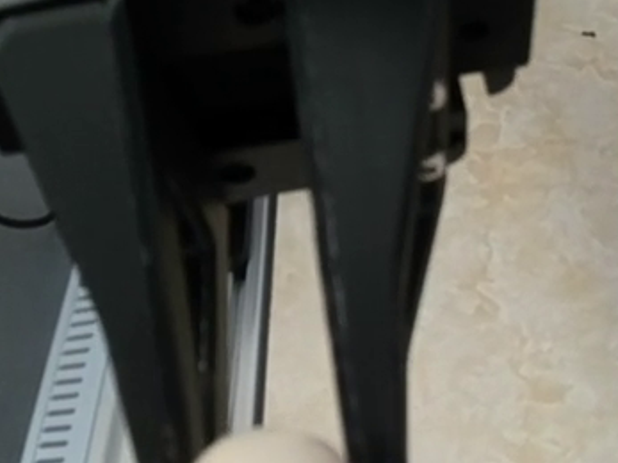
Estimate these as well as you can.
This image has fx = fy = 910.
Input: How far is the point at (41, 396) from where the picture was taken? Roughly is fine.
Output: 20 inches
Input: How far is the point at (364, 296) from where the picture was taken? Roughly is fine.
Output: 4 inches
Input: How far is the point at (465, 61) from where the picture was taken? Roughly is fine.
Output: 6 inches
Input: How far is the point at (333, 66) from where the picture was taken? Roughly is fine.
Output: 5 inches
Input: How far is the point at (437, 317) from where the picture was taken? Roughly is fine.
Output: 19 inches
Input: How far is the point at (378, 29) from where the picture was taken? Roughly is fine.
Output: 5 inches
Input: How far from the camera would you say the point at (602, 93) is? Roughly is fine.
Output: 23 inches
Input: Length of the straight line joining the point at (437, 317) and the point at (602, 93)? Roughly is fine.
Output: 8 inches
